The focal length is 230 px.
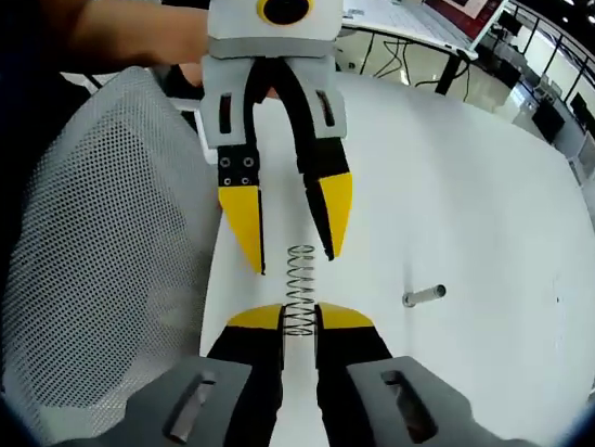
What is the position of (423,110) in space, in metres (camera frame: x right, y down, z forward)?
(0.248, -0.214, 0.360)

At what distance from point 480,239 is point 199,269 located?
0.36m

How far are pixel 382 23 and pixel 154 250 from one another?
17.67 inches

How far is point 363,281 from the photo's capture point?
0.22m

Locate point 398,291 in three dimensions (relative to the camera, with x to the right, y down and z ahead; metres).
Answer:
(0.105, 0.072, 0.217)

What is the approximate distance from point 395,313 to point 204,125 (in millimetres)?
230

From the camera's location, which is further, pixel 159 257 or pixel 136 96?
pixel 159 257

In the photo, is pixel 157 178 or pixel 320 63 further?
pixel 157 178

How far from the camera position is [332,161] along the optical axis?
0.13 m

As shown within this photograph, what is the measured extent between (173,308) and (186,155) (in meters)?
0.16

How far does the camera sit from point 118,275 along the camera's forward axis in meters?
0.15

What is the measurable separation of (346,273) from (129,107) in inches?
10.00

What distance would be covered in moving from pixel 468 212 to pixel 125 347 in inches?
17.26

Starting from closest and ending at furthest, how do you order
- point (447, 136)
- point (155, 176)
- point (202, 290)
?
point (155, 176), point (202, 290), point (447, 136)

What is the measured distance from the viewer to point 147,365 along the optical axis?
0.16 meters

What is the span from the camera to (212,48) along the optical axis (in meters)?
0.10

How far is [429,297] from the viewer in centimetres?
17.0

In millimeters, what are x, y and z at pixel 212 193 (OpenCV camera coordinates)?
(-95, -33, 247)

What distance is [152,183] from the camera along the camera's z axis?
0.18 metres

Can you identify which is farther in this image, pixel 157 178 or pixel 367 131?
pixel 367 131

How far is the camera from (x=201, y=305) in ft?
0.72

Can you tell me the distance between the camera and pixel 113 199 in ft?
0.47

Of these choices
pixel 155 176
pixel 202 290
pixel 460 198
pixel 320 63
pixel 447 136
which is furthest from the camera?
pixel 447 136
